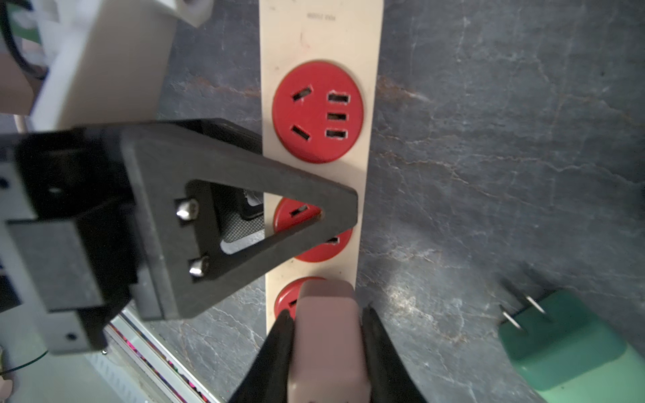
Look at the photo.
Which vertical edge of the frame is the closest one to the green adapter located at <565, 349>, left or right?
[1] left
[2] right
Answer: [2] right
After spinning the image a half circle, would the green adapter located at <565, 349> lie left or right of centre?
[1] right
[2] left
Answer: [2] left
